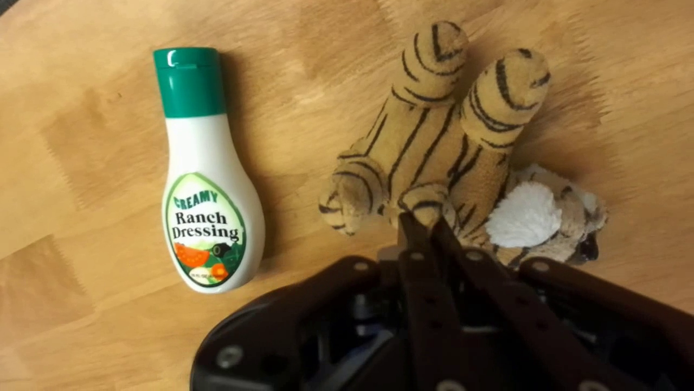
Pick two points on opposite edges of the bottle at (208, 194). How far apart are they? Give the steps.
True span: about 14.4 cm
Edges: (183, 47), (225, 291)
Apparent span = sqrt((225 - 183)^2 + (291 - 47)^2) = 248 px
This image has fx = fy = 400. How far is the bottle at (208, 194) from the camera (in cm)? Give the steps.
Depth = focal length * true span / apparent span = 400 * 14.4 / 248 = 23.2 cm
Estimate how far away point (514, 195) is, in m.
0.179
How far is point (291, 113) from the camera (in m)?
0.248
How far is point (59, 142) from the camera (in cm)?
30.1
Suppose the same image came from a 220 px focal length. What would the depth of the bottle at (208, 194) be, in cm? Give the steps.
Depth = focal length * true span / apparent span = 220 * 14.4 / 248 = 12.8 cm
